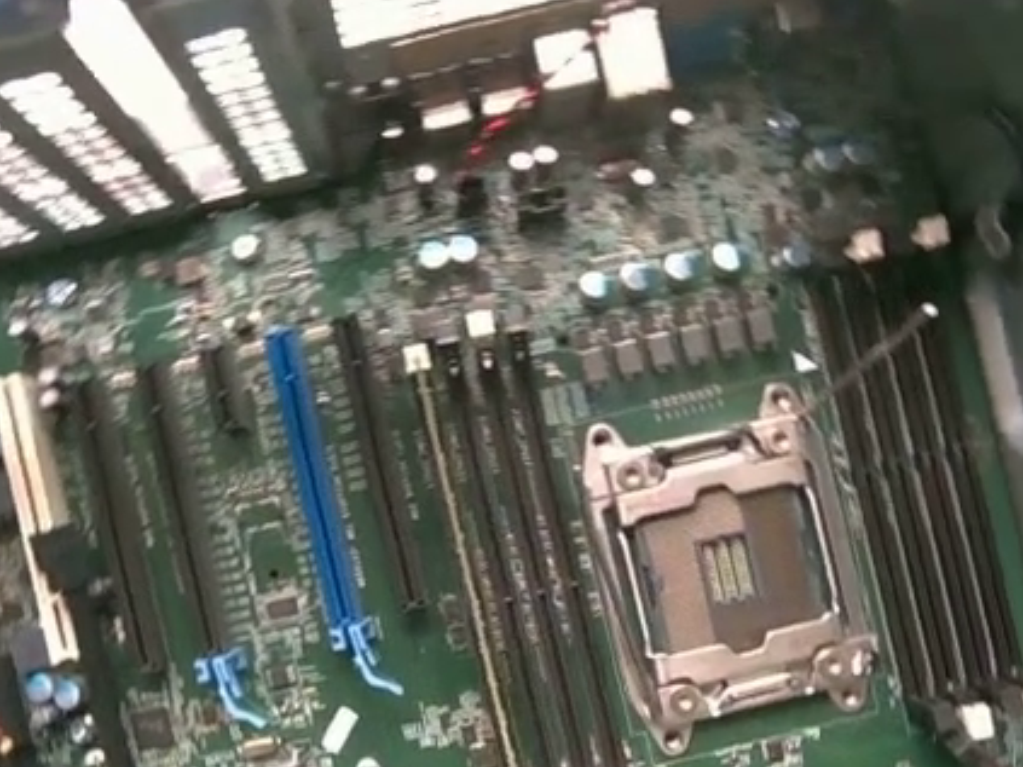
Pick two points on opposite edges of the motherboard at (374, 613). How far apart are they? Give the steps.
Real size ≈ 30.5 cm
Opposite edges: (25, 696), (1000, 465)
Size in pixels = √((1000 − 25)² + (696 − 465)²) = 1002 px
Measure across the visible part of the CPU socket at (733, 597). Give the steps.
Real size ≈ 8.4 cm
Opposite edges: (695, 435), (760, 706)
Size in pixels = √((760 − 695)² + (706 − 435)²) = 279 px
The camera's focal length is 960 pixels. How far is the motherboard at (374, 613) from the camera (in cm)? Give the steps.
Depth = focal length × real size / size in pixels = 960 × 30.5 / 1002 = 29.2 cm
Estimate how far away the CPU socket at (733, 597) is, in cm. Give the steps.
Depth = focal length × real size / size in pixels = 960 × 8.4 / 279 = 28.9 cm
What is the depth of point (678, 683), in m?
0.286
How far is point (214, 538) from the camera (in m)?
0.293
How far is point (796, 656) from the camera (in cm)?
28.5
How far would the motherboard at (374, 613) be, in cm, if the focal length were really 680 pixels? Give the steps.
Depth = focal length × real size / size in pixels = 680 × 30.5 / 1002 = 20.7 cm
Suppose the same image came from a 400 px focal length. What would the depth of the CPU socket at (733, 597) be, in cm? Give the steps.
Depth = focal length × real size / size in pixels = 400 × 8.4 / 279 = 12.0 cm
